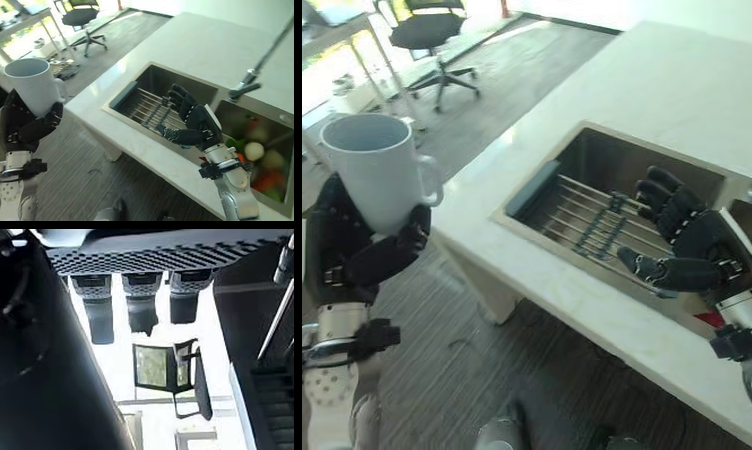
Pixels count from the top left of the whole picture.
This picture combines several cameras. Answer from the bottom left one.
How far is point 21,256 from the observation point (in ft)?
0.190

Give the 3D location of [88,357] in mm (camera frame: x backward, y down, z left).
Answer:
(-71, 4, 12)

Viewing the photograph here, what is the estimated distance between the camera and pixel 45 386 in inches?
2.51

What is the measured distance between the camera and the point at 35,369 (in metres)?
0.062

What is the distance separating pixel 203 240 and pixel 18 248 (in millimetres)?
31

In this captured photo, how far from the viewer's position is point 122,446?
0.081 meters

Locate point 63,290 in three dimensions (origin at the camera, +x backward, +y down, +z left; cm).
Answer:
(-6.7, -1.0, 1.7)

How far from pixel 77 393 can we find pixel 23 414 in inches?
0.46

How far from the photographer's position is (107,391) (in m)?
0.081

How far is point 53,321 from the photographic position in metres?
0.063

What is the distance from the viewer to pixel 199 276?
147 mm

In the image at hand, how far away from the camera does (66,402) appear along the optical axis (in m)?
0.067

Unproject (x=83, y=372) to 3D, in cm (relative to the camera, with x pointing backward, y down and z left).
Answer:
(-6.9, 0.7, 1.3)

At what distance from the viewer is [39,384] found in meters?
0.063
